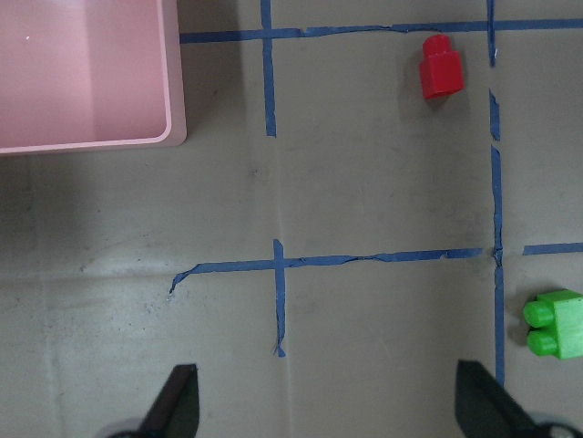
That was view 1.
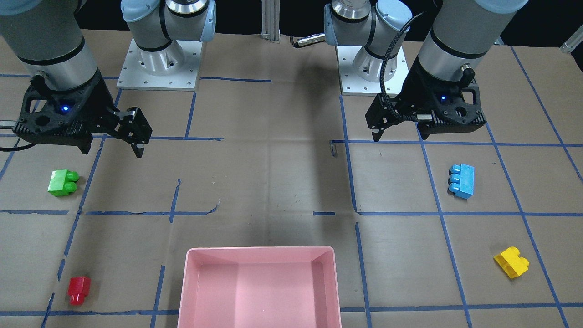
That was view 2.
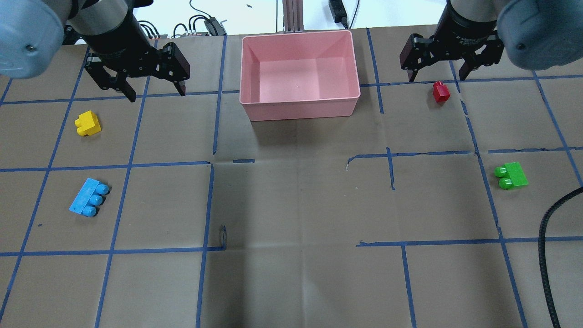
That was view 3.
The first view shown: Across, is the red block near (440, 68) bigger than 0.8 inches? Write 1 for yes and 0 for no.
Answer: 1
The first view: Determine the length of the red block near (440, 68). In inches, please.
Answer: 2.4 inches
